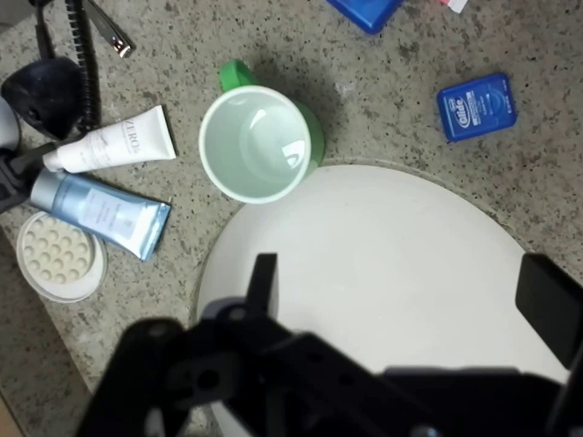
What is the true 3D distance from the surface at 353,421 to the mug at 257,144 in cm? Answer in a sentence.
I get 29.6 centimetres.

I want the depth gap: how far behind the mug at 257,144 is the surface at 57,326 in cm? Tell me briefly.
Around 11.1 centimetres, I think.

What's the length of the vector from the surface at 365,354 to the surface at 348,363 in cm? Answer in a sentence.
The distance is about 33.9 centimetres.

